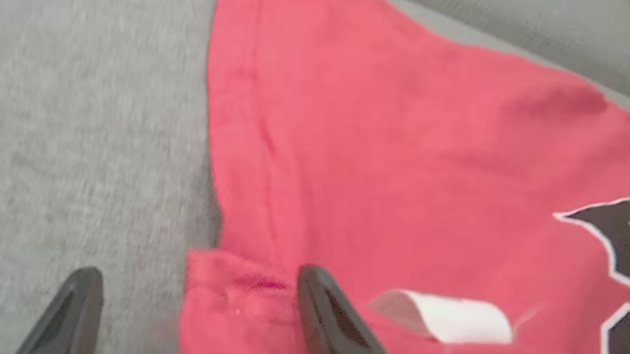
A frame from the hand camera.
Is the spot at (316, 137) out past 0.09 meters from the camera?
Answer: yes
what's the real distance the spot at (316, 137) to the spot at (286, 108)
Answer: Best guess: 0.014 meters.
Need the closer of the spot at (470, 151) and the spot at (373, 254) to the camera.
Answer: The spot at (373, 254).
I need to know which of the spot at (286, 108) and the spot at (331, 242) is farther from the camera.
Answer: That's the spot at (286, 108).
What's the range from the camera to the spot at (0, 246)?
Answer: Around 0.099 meters.
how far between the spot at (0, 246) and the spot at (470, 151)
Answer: Around 0.168 meters, point to point.
